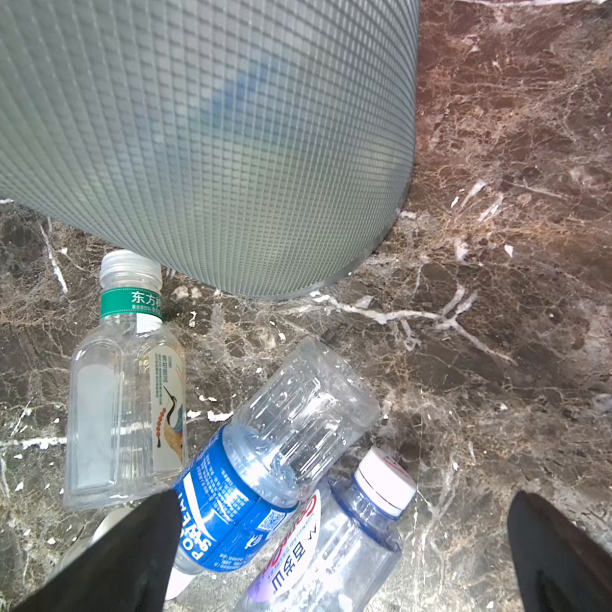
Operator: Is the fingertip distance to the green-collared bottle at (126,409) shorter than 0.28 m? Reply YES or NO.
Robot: YES
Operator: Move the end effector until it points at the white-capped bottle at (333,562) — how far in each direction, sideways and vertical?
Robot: left 0.002 m; down 0.089 m
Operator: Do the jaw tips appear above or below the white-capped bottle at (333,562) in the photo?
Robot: above
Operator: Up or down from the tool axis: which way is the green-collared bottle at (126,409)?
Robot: down
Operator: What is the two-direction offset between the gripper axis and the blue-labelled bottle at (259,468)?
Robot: left 0.041 m; down 0.058 m
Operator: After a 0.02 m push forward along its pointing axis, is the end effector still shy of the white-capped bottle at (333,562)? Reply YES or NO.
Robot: YES
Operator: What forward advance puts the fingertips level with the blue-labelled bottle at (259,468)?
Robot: 0.064 m
